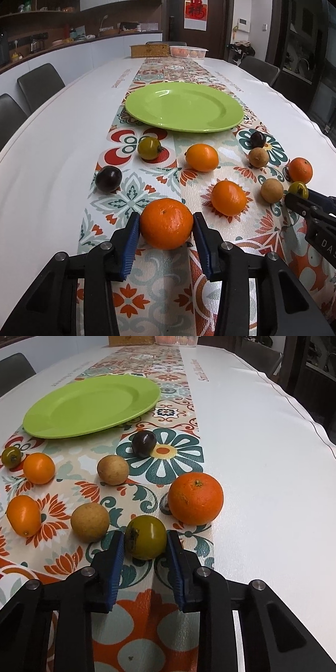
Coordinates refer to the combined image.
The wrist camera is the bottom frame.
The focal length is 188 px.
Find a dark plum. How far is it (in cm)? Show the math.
Position in the image: (143, 443)
Endpoints: (143, 430), (143, 459)
Apparent span = 459 - 430 = 29 px
True span ≈ 2.9 cm
Distance = focal length * true span / apparent span = 188 * 2.9 / 29 = 18.8 cm
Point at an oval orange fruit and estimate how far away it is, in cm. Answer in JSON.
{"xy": [24, 515], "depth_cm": 12.1}
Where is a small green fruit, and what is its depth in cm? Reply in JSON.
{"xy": [12, 457], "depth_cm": 18.0}
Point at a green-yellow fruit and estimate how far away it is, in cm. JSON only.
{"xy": [146, 537], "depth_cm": 11.0}
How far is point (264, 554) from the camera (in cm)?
11.8
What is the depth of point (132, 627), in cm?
9.3
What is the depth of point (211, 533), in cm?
13.5
